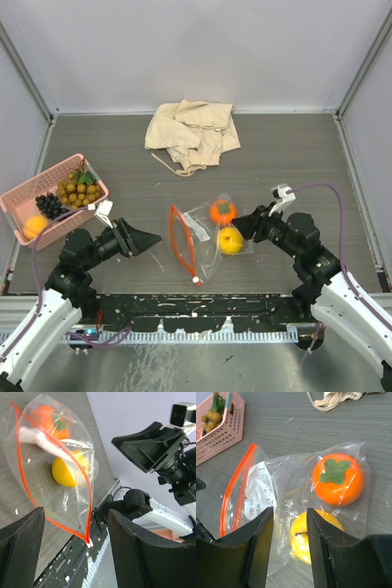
(1) Looking at the image, how far left or right of the fingertips is the bag at <42, 487> in cm?
Solution: 7.0 cm to the left
(2) remaining end effector advance to the bag at <42, 487> in cm?
Solution: approximately 13.7 cm
